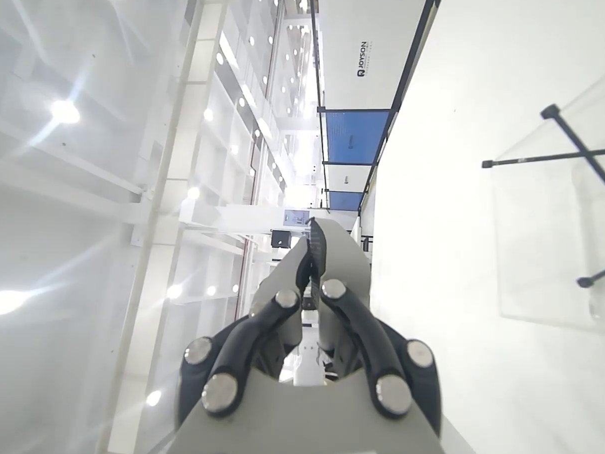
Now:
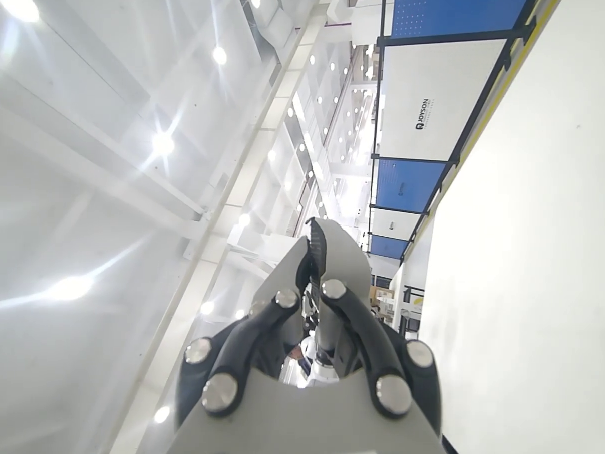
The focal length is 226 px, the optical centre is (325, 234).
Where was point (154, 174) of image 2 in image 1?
[62, 153]
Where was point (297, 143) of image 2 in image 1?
[235, 97]
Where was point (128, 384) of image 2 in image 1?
[108, 378]
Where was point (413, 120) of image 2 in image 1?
[354, 66]
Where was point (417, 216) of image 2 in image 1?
[368, 168]
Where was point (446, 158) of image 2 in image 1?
[389, 106]
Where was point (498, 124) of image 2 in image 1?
[415, 91]
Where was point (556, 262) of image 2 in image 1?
[444, 215]
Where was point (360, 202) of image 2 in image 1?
[314, 158]
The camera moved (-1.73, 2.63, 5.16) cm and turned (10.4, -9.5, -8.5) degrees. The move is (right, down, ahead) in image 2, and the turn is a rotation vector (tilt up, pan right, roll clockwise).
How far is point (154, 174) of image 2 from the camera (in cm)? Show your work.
Same point in image 1: (62, 153)
Lens distortion: small
With the camera's turn undone = (62, 153) rotated by (-10.4, 9.5, 8.5) degrees = (155, 177)
Shift in y = 177 − 174 = 3 px, too small to triangulate
Depth ≈ 308.4 cm
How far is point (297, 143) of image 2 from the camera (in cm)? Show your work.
Same point in image 1: (235, 97)
Lens distortion: small
With the camera's turn undone = (235, 97) rotated by (-10.4, 9.5, 8.5) degrees = (297, 145)
Shift in y = 145 − 143 = 2 px, too small to triangulate
Depth ≈ 509.4 cm
